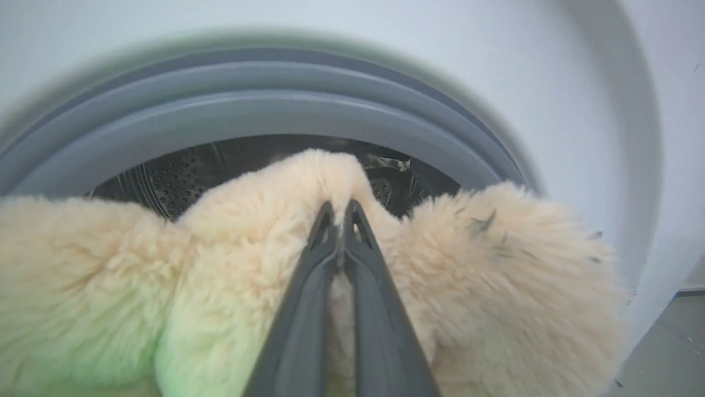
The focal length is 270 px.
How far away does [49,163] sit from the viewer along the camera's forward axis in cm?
9.3

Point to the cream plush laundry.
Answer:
(231, 259)

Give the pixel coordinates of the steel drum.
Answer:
(165, 182)

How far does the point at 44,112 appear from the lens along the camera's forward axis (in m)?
0.09
